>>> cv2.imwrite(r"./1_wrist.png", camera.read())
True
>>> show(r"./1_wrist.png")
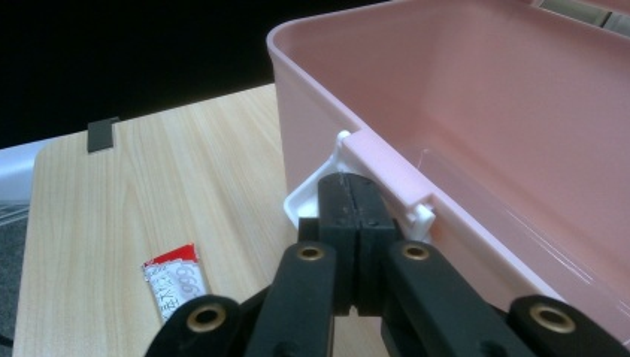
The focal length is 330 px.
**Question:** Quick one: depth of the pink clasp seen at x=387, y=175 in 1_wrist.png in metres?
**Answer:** About 0.080 m.

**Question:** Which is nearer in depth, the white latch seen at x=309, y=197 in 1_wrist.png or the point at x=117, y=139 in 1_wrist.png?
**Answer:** The white latch seen at x=309, y=197 in 1_wrist.png, I think.

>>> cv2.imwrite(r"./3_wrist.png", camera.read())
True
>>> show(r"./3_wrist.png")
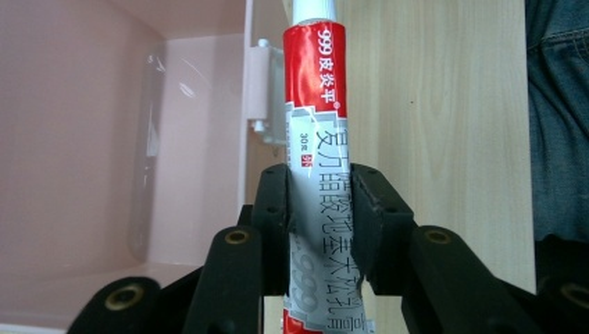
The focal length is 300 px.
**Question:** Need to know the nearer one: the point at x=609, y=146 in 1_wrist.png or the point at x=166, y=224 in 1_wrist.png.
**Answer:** The point at x=609, y=146 in 1_wrist.png is closer to the camera.

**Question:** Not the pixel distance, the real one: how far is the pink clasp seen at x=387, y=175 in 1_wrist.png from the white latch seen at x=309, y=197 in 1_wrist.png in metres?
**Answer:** Roughly 0.027 m in a straight line.

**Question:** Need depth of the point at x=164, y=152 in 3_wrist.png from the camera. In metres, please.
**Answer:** 0.270 m, roughly.

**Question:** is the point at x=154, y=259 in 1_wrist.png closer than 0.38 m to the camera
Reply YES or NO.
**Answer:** YES.

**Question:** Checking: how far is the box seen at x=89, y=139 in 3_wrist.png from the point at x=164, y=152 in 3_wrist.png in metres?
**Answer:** Close to 0.057 m.

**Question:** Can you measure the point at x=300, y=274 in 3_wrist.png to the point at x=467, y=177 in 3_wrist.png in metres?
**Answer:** The distance is about 0.188 m.

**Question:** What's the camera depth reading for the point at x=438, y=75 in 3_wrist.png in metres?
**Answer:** About 0.243 m.

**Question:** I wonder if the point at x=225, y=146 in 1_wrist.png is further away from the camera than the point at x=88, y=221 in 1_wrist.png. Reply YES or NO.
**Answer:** YES.

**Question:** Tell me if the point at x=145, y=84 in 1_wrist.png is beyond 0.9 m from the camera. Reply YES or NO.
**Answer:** NO.

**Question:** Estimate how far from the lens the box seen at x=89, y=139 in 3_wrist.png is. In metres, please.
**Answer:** 0.234 m from the camera.

